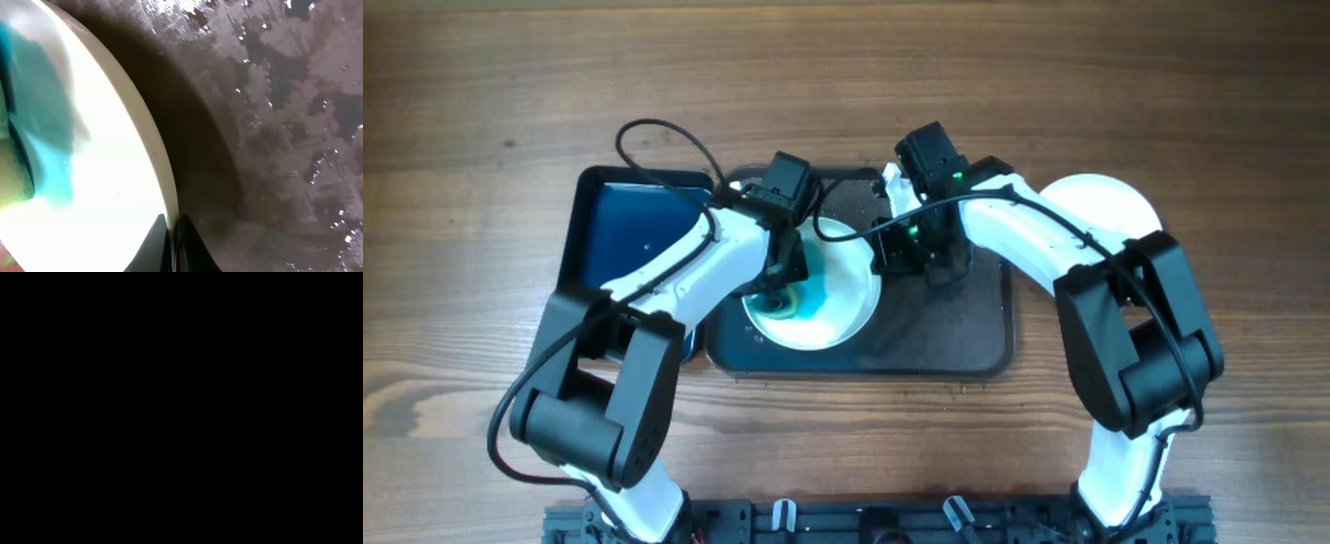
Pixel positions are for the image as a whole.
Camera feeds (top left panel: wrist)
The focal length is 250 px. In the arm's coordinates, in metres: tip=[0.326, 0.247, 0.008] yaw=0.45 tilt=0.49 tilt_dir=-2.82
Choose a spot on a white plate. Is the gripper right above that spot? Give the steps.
White plate: pixel (107, 196)
Going straight down, the gripper lands at: (190, 202)
Gap right in the image ~ -0.044 m
Gap up in the image ~ -0.009 m (as if seen from straight overhead; perspective puts the point's pixel above the landing spot)
Image right, in the arm's axes = (cos(yaw), sin(yaw)) = (cos(0.45), sin(0.45)) = (0.900, 0.435)
Image up, in the arm's axes = (-sin(yaw), cos(yaw)) = (-0.435, 0.900)
Move = gap right * image right + gap up * image up = -0.044 * (0.900, 0.435) + (-0.009) * (-0.435, 0.900) = (-0.036, -0.027) m
Goal = tip + move = (0.326, 0.247) + (-0.036, -0.027) = (0.290, 0.220) m
Distance to move = sqrt((-0.036)**2 + (-0.027)**2) = 0.045 m
Lined up (within 0.02 m)? 0.045 >= 0.02, so no
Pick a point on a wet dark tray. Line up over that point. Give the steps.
Wet dark tray: pixel (311, 113)
Going straight down, the gripper lands at: (190, 202)
Gap right in the image ~ 0.039 m
Gap up in the image ~ 0.046 m
Image right, in the arm's axes = (cos(yaw), sin(yaw)) = (cos(0.45), sin(0.45)) = (0.900, 0.435)
Image up, in the arm's axes = (-sin(yaw), cos(yaw)) = (-0.435, 0.900)
Move = gap right * image right + gap up * image up = 0.039 * (0.900, 0.435) + 0.046 * (-0.435, 0.900) = (0.015, 0.058) m
Goal = tip + move = (0.326, 0.247) + (0.015, 0.058) = (0.341, 0.305) m
Distance to move = sqrt(0.015**2 + 0.058**2) = 0.060 m
Already lined up (within 0.02 m)? 0.060 >= 0.02, so no
